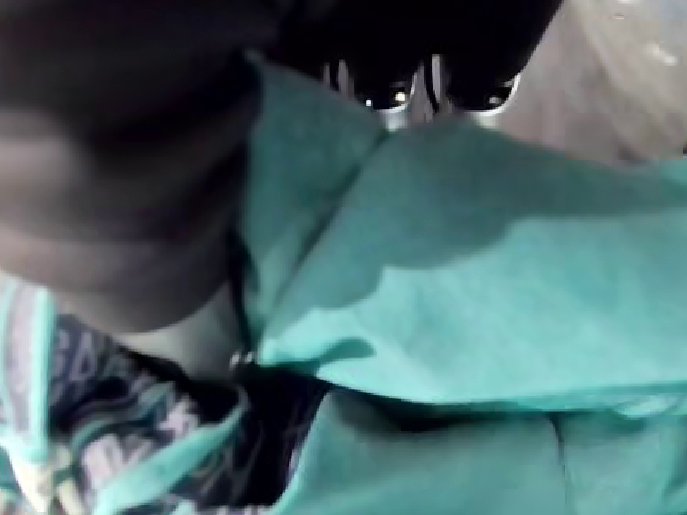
further back: the spot at pixel 132,33 or the spot at pixel 477,314	The spot at pixel 477,314
camera-to-spot at pixel 150,273 distance	7 cm
the spot at pixel 590,222 depth from viewpoint	8 cm
the spot at pixel 326,78 or the spot at pixel 579,267 in front	The spot at pixel 579,267
